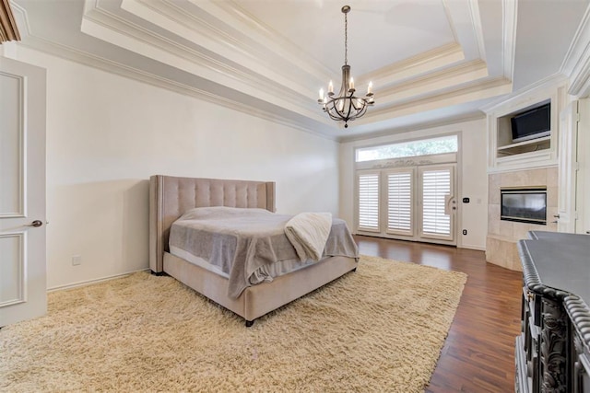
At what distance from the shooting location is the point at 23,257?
6.54 ft

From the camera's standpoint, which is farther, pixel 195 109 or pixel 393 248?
pixel 393 248

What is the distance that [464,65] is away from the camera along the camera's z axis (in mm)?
3643

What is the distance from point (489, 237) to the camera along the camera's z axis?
4.02 metres

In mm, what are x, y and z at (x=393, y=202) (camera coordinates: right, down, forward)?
(2414, 136, 5918)

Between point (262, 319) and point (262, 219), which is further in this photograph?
point (262, 219)

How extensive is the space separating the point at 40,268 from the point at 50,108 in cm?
172

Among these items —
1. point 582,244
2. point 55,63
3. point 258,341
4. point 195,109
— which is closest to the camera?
point 582,244

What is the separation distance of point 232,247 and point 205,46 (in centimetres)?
254

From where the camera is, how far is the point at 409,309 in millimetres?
2285

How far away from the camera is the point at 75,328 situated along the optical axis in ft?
6.36

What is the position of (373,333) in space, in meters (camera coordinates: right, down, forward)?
(0.62, 1.09, 1.90)

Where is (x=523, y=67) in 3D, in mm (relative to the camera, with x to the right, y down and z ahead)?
(2846, -1610, 3002)

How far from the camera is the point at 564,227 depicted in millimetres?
2863

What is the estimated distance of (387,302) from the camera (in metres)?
2.43

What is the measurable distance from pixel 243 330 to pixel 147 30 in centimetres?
327

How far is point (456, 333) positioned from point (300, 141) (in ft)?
14.9

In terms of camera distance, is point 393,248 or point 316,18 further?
point 393,248

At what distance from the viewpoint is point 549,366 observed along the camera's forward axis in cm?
66

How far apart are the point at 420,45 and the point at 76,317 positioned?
501 cm

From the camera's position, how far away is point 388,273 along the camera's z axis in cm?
327

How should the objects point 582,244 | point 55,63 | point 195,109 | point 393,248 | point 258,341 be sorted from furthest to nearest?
point 393,248 → point 195,109 → point 55,63 → point 258,341 → point 582,244

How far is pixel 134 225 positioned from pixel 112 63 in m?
2.03
